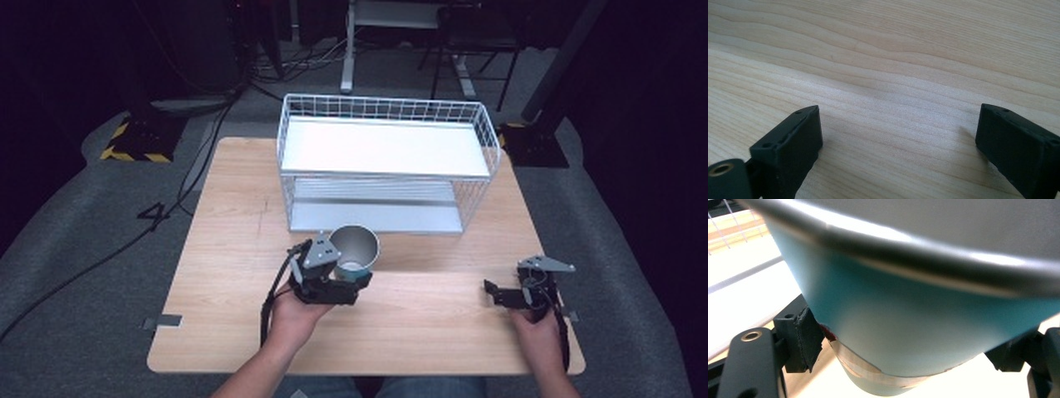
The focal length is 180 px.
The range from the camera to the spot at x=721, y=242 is 322 millimetres.
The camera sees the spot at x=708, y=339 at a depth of 188 millimetres.
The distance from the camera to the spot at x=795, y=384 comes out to 178 millimetres.
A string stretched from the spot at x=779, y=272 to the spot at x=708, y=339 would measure 114 millimetres.
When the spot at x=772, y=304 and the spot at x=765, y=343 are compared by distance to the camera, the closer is the spot at x=765, y=343.
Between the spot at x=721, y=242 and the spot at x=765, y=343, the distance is 376 millimetres.
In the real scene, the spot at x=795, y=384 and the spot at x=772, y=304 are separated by 106 millimetres, point to point.
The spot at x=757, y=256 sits 280 millimetres from the camera.
